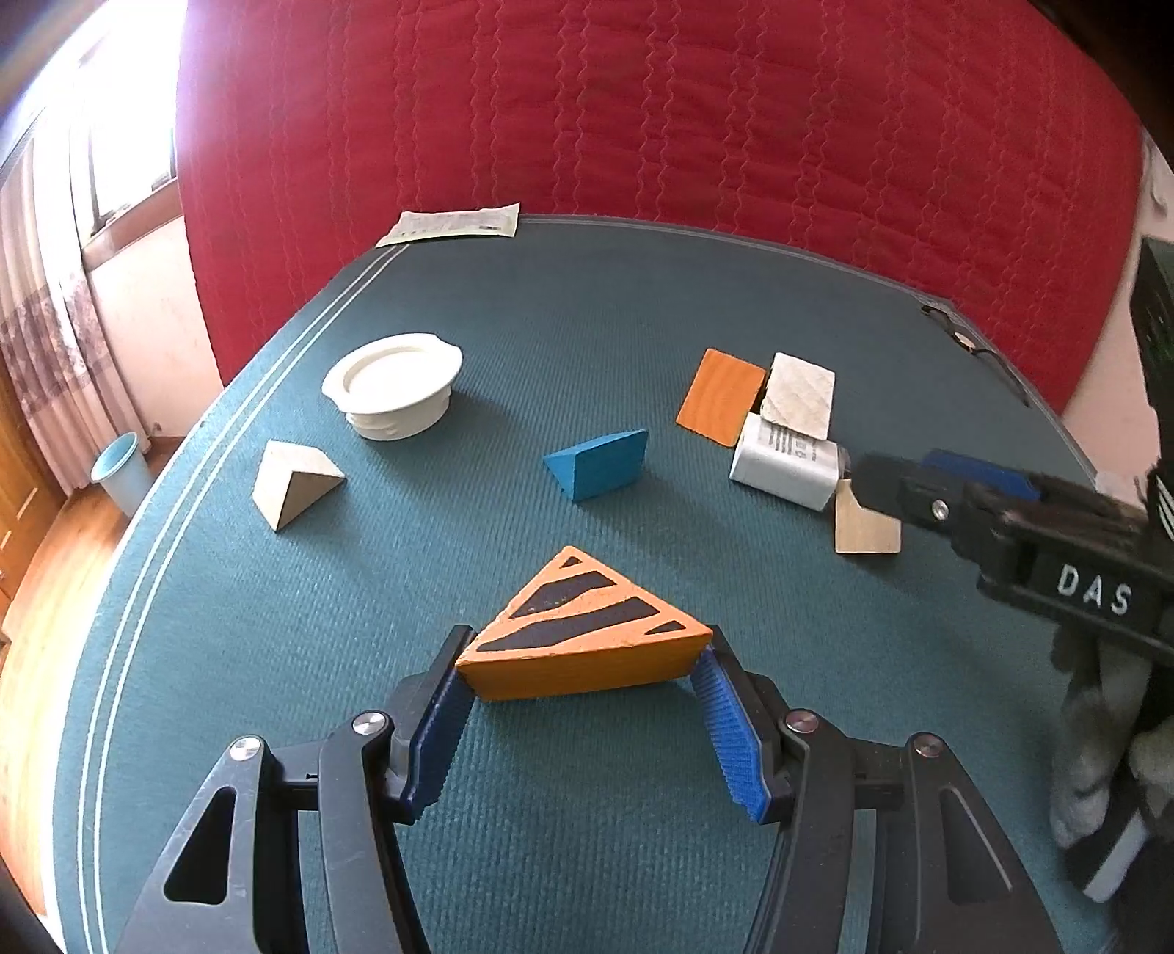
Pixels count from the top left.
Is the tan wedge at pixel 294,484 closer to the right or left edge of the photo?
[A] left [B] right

A

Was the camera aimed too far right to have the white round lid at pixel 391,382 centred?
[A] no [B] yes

B

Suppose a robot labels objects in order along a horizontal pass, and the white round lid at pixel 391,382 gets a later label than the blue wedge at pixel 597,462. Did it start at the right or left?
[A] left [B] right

B

